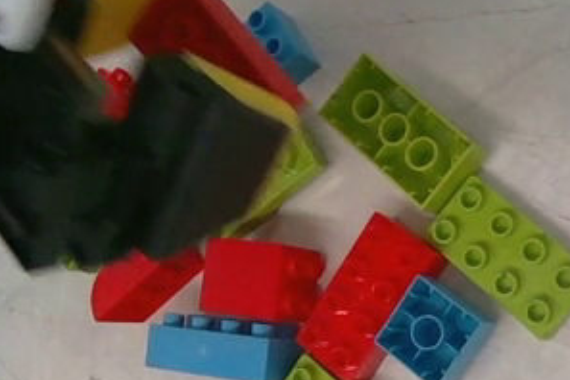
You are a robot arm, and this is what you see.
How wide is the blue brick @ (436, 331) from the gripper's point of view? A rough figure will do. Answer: ~0.03m.
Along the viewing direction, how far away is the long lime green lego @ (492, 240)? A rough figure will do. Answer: ~0.29m.
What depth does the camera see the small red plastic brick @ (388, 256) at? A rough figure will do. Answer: ~0.30m.
